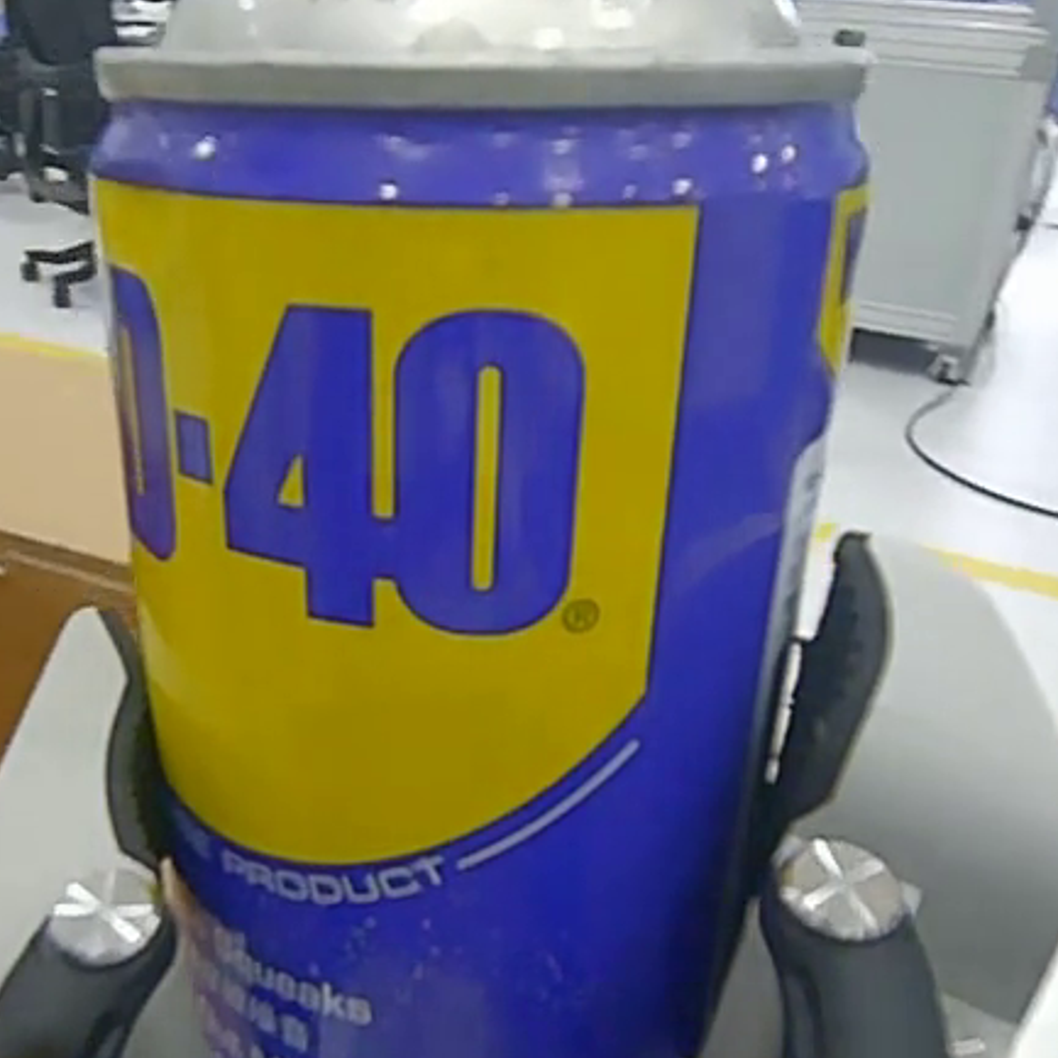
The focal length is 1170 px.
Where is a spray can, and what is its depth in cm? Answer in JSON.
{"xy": [475, 189], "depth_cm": 7.1}
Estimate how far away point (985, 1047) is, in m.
0.084
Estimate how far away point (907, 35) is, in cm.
290.5
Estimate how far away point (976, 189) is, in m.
2.921
